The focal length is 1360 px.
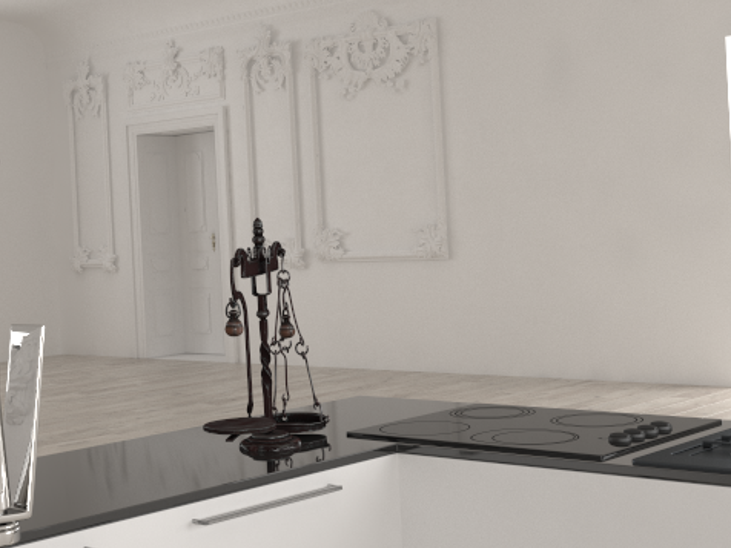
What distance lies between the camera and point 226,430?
2.63 meters

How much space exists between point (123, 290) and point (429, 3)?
4.98m

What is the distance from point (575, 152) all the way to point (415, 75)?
1751mm

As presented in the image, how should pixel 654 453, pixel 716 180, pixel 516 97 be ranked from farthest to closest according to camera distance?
pixel 516 97 > pixel 716 180 > pixel 654 453

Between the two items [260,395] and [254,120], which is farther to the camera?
[254,120]

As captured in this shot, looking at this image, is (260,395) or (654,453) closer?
(654,453)

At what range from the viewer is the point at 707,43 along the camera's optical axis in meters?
10.3

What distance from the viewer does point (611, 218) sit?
10.9 m

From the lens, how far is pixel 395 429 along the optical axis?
302 cm

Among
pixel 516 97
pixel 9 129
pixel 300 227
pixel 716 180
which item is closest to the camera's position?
pixel 716 180

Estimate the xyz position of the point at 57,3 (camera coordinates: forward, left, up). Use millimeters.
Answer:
(13997, 3243, 2851)

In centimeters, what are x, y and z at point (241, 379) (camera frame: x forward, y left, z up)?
(1211, 111, -94)

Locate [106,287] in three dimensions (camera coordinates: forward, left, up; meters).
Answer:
(14.91, 2.87, -0.16)

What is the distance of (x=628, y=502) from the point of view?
253 cm

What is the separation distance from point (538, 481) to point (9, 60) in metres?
13.3

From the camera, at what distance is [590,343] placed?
11117 millimetres

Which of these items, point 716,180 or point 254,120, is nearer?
point 716,180

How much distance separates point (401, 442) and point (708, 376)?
8.03m

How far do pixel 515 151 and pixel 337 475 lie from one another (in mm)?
8941

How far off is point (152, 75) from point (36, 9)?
1.49 m

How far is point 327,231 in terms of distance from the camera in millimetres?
12762

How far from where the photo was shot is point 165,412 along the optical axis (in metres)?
10.1

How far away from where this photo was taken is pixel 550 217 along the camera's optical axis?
1127 cm
